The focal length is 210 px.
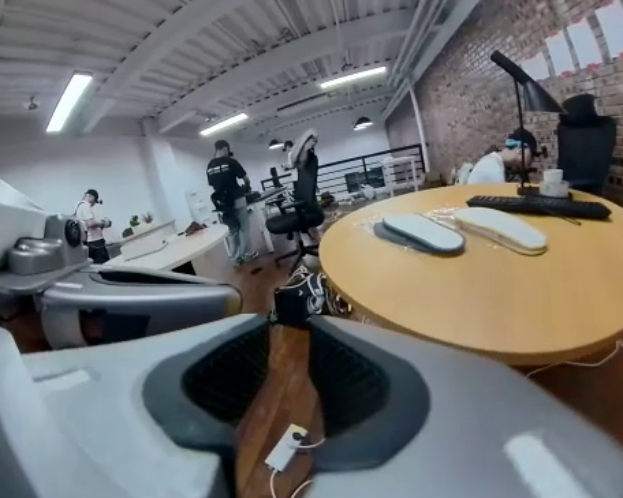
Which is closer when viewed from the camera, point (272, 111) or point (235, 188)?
point (235, 188)

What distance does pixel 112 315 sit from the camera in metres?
0.071

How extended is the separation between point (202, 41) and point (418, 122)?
15.139 feet

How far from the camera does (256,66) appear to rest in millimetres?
2415

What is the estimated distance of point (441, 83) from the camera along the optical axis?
8.368 ft

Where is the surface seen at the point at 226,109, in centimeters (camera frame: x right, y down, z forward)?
(-207.8, -340.0, 407.3)

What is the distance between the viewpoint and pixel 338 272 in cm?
47.4

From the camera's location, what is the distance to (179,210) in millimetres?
3972

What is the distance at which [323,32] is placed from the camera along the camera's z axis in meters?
2.034

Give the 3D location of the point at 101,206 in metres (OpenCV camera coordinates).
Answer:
(-3.648, -0.602, 2.505)

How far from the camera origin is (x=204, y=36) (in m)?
1.530

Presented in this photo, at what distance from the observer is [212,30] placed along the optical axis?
149.0cm

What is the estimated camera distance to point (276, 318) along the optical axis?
58.17 inches

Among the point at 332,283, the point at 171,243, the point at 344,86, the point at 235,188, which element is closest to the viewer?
the point at 332,283

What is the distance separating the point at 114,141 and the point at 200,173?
2.292 metres

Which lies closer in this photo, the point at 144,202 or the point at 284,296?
the point at 284,296

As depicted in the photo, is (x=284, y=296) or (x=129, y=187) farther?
(x=129, y=187)

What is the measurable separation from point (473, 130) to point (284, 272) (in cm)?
324.5

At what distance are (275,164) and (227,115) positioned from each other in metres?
1.846

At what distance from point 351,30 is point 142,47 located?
110.61 inches

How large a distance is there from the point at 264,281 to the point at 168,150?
3.924 meters

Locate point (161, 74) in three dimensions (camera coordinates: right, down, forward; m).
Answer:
(-2.236, -2.576, 1.933)

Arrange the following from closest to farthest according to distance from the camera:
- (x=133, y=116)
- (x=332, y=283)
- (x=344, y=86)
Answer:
(x=332, y=283) → (x=133, y=116) → (x=344, y=86)
